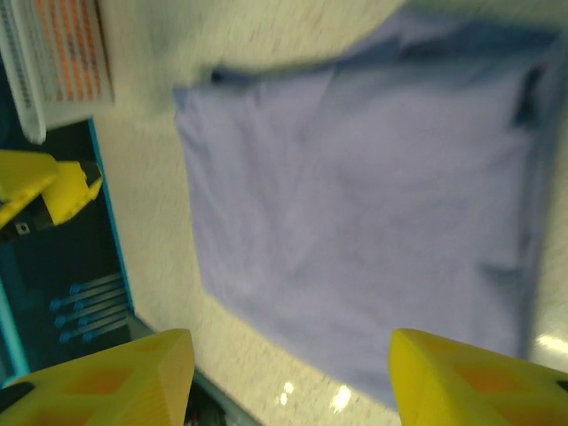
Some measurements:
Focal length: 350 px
The camera sees the spot at (518, 151) at a depth of 14.7cm.
The depth of the spot at (417, 406) is 7.5cm.
From where the picture was taken, the spot at (414, 158) is about 17.1cm away.
From the spot at (414, 158) to the spot at (232, 220) it is 19.3cm.
Straight-line distance, the spot at (518, 151) to the spot at (417, 406): 12.2cm.
The front-to-back separation from the spot at (232, 220) back to the spot at (30, 253) is 34.1cm.
The distance between the camera and the spot at (312, 347) comes out to 26.2cm.
The range from the camera to the spot at (543, 147) is 14.3cm.
